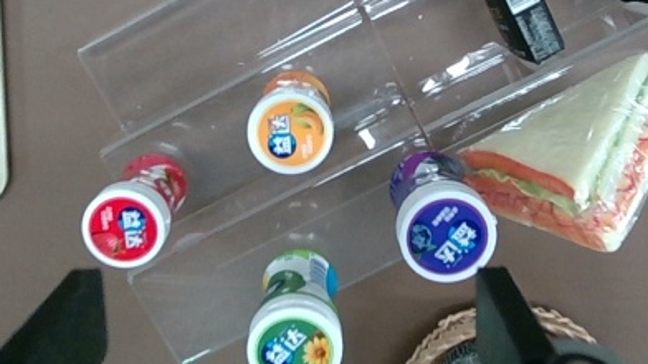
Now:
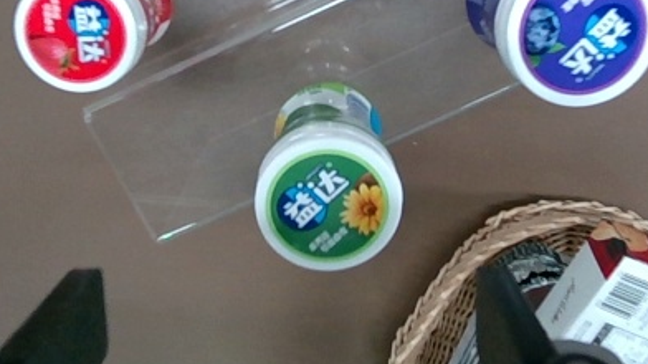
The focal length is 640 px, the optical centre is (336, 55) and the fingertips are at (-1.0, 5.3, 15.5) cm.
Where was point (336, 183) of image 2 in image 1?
[298, 337]
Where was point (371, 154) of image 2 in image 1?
[320, 318]
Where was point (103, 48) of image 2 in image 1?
[142, 238]
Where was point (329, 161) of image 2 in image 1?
[293, 323]
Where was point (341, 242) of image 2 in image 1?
out of view
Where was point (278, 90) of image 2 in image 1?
[264, 254]
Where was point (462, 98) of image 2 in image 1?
[392, 255]
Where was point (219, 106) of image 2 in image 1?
[222, 267]
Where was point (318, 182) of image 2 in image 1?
[286, 337]
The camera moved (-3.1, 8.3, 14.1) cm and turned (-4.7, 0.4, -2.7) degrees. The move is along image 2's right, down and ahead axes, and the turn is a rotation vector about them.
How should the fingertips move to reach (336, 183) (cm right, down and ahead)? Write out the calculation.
Same point in image 1: (298, 337)
Lens distortion: small
Without the rotation = (298, 337) rotated by (4.7, -0.4, 2.7) degrees = (283, 274)
Disparity in y = 274 − 183 = 91 px
Pixels from centre = 274 − 55 = 219 px
Depth = (focal length × move down − pixels from centre × move ahead) / disparity = (640 × 8.3 − 219 × 14.1) / 91 = (5312 − 3087.9) / 91 = 2224.1 / 91 = 24.4 cm
Right of the camera = (x − centre x) × depth / focal length = (336 − 336) × 24.4 / 640 = 0.0 cm
Down from the camera = (y − centre y) × depth / focal length = (183 − 55) × 24.4 / 640 = 4.9 cm
From the fingertips = (right, down, depth) − fingertips = (0.0, 4.9, 24.4) − (-1.0, 5.3, 15.5) = (1.0, -0.4, 8.9) cm
Between the fingers? no
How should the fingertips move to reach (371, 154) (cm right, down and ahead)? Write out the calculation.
Same point in image 1: (320, 318)
Lens distortion: small
Without the rotation = (320, 318) rotated by (4.7, -0.4, 2.7) degrees = (305, 257)
Disparity in y = 257 − 154 = 103 px
Pixels from centre = 257 − 55 = 202 px
Depth = (focal length × move down − pixels from centre × move ahead) / disparity = (640 × 8.3 − 202 × 14.1) / 103 = (5312 − 2848.2) / 103 = 2463.8 / 103 = 23.9 cm
Right of the camera = (x − centre x) × depth / focal length = (371 − 336) × 23.9 / 640 = 1.3 cm
Down from the camera = (y − centre y) × depth / focal length = (154 − 55) × 23.9 / 640 = 3.7 cm
From the fingertips = (right, down, depth) − fingertips = (1.3, 3.7, 23.9) − (-1.0, 5.3, 15.5) = (2.3, -1.6, 8.4) cm
Between the fingers? no
